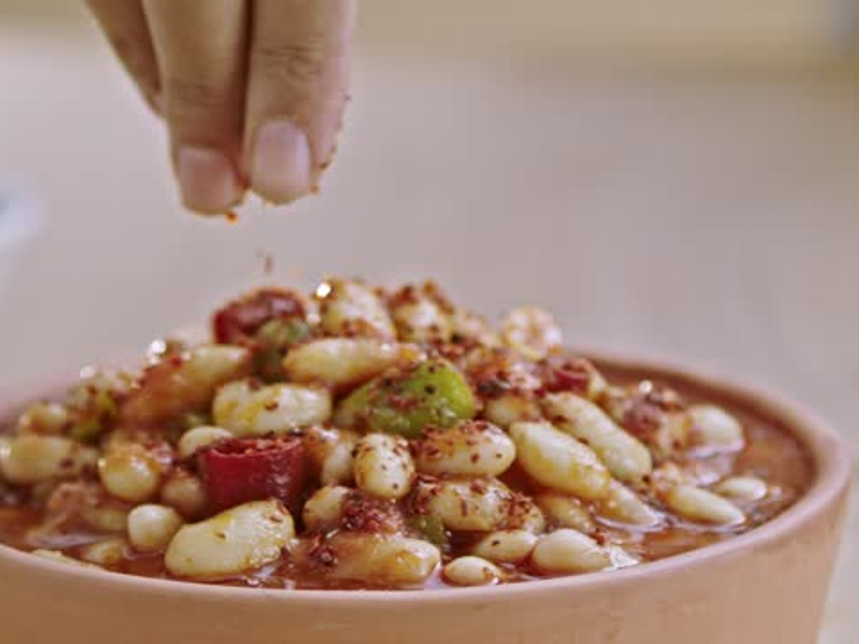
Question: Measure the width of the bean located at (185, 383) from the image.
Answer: Probably around 1 cm.

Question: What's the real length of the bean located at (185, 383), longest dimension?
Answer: Looks like 2 cm.

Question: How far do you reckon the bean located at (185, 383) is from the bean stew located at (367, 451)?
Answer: Roughly 4 cm in a straight line.

